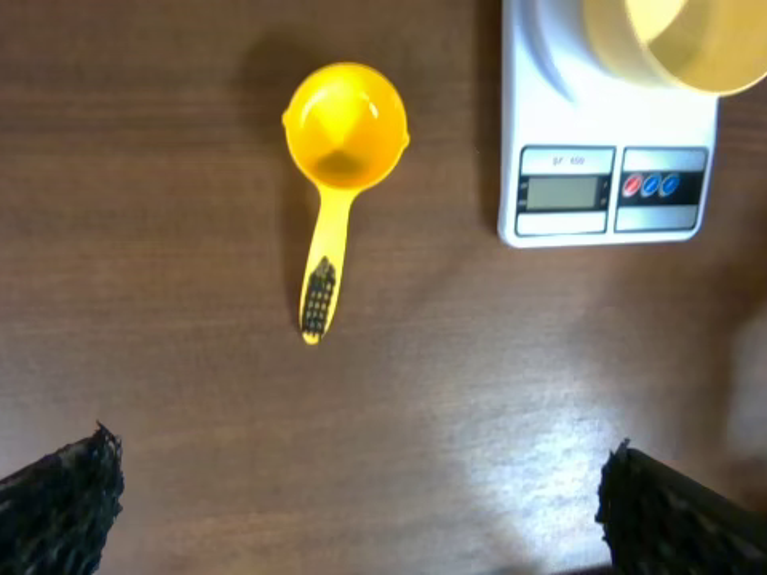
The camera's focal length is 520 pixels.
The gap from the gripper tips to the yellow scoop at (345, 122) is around 0.239 m.
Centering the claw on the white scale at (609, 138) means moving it 0.151 m to the right and 0.014 m up.
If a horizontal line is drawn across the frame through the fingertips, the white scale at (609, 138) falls above it.
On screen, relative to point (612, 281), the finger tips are lower.
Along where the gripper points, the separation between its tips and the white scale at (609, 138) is 0.263 m.
